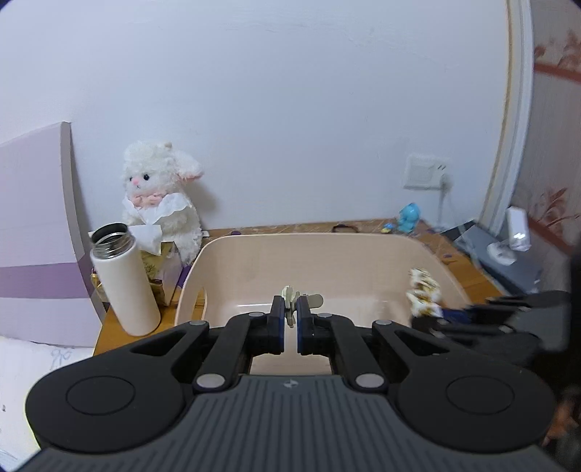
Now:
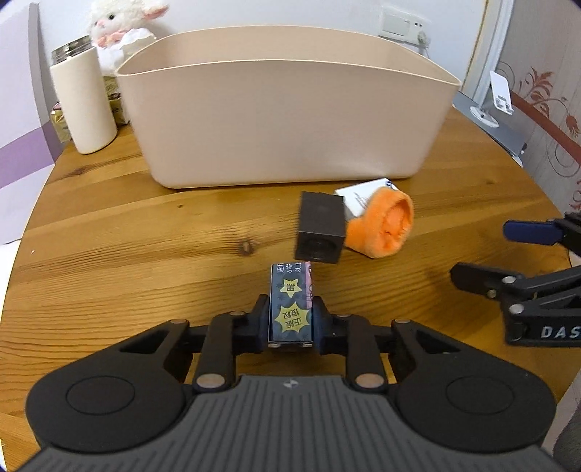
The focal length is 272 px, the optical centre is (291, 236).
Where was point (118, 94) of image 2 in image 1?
[160, 281]
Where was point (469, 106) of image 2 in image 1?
[487, 244]
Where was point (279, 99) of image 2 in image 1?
hidden
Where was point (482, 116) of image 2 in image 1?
[499, 255]
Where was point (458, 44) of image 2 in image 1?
[478, 176]
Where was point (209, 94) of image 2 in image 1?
hidden
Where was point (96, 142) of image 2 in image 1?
[142, 328]
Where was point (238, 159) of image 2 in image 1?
hidden
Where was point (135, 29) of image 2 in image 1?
[171, 195]
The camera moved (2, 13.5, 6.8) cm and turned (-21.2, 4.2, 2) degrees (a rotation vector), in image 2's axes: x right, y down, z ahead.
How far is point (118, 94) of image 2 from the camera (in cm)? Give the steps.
Match in image 1: (160, 281)
Lens distortion: too large to triangulate
Depth ≈ 28.0 cm
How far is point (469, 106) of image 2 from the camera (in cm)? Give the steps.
Match in image 1: (487, 244)
Lens distortion: too large to triangulate
Depth ≈ 58.4 cm
